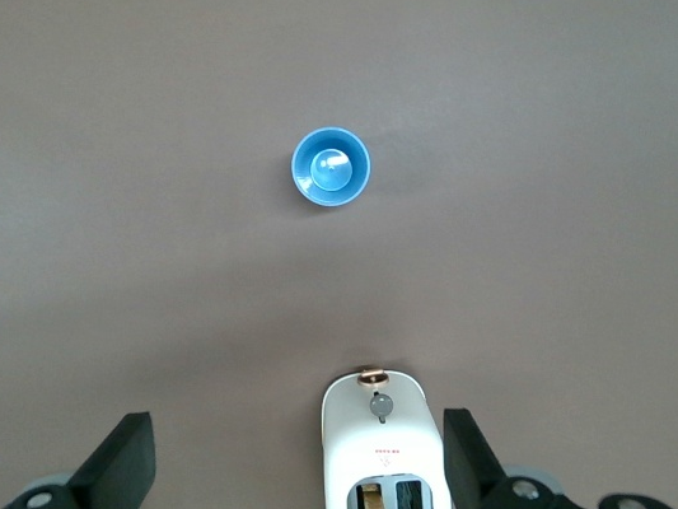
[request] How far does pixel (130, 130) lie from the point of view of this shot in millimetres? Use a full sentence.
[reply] In this image, the depth of pixel (130, 130) is roughly 613 millimetres.
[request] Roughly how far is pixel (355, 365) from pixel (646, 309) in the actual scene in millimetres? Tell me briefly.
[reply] The distance separating pixel (355, 365) and pixel (646, 309) is roughly 387 millimetres.
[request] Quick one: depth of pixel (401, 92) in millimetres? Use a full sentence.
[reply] The distance between the camera and pixel (401, 92) comes out to 610 millimetres.
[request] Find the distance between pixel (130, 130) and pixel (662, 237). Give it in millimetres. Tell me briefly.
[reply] Between pixel (130, 130) and pixel (662, 237), the distance is 692 millimetres.
